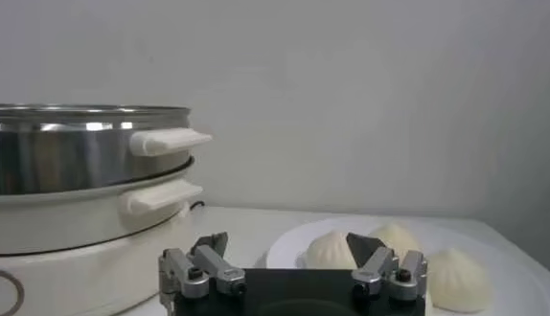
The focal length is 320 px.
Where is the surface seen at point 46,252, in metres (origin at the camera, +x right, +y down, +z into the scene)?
(-0.197, 0.081, 0.268)

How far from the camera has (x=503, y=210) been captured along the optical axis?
2.015 ft

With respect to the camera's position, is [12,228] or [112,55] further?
[112,55]

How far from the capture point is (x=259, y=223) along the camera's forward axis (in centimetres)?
61.6

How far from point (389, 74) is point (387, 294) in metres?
0.547

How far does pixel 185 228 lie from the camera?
390mm

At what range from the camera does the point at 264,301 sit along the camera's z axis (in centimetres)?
14.1

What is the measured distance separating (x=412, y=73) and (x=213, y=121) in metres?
0.413

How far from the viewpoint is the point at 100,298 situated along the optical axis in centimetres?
29.9

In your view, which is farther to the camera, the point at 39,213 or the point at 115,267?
the point at 115,267

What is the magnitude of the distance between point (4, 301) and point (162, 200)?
150 millimetres

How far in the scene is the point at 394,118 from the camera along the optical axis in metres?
0.626

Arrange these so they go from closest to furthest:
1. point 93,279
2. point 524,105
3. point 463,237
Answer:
point 93,279 → point 463,237 → point 524,105

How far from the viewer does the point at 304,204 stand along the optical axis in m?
0.679

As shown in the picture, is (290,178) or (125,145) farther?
(290,178)

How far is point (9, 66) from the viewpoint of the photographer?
746mm

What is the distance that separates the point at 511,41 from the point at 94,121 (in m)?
0.679

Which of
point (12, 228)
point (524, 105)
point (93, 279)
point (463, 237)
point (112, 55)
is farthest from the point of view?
point (112, 55)

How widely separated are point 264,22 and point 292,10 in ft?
0.198

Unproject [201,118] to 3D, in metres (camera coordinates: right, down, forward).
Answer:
(-0.160, -0.086, 0.696)

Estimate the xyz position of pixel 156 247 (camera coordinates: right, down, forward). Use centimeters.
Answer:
(-13.0, 9.8, 34.5)

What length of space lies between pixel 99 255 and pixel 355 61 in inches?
21.35

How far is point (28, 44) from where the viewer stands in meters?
0.732
